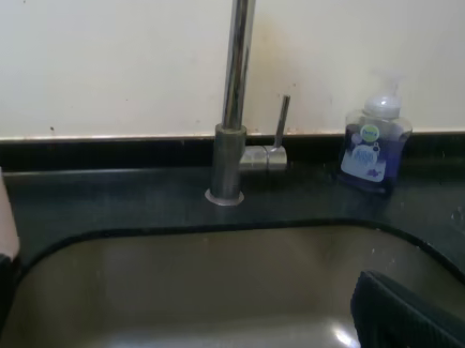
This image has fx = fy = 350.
(1) With a horizontal ruler's zero at the left edge of the photo, which has the larger reading, the faucet at (238, 159) or the soap bottle at (378, 130)?
Solution: the soap bottle
(2) Which object has less sideways clearance from the picture's right border, the soap bottle at (378, 130) or the faucet at (238, 159)?
Solution: the soap bottle
